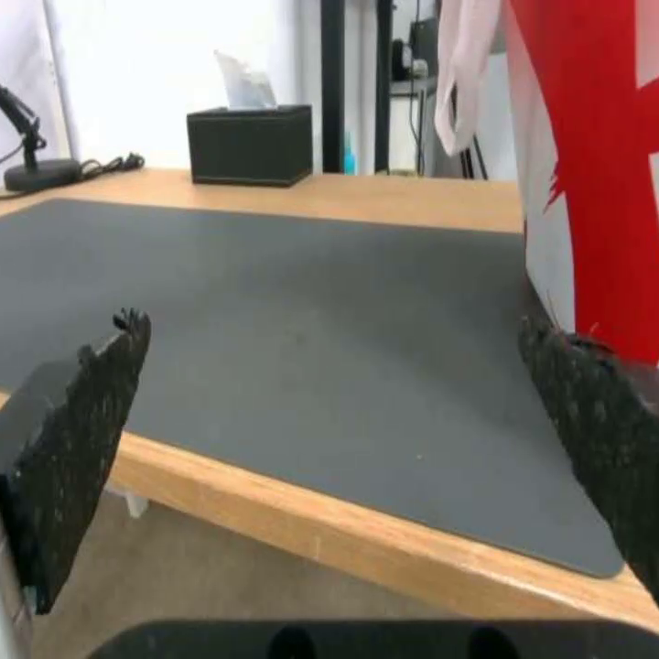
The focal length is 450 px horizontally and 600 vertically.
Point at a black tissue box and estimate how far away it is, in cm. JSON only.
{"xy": [240, 147], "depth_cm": 78.7}
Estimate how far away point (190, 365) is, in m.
0.363
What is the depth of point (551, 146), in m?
0.235
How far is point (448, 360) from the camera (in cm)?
34.3
